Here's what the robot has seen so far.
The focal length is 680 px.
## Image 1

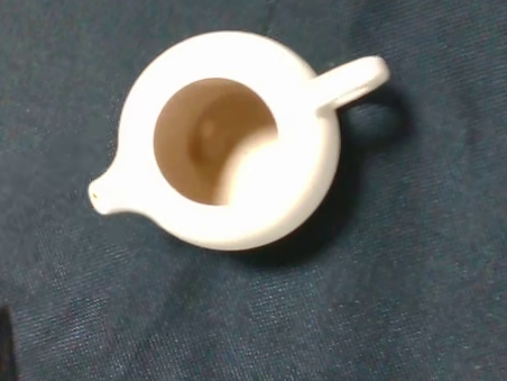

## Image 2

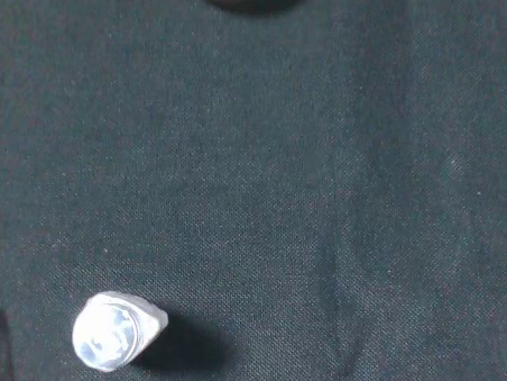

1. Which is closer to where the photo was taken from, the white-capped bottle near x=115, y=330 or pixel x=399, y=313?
white-capped bottle near x=115, y=330
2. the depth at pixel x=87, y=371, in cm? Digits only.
41.2
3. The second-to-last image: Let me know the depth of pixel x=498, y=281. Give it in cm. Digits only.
29.3
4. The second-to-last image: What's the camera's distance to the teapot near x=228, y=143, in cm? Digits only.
30.4
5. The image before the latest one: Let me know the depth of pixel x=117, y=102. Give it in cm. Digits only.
31.2
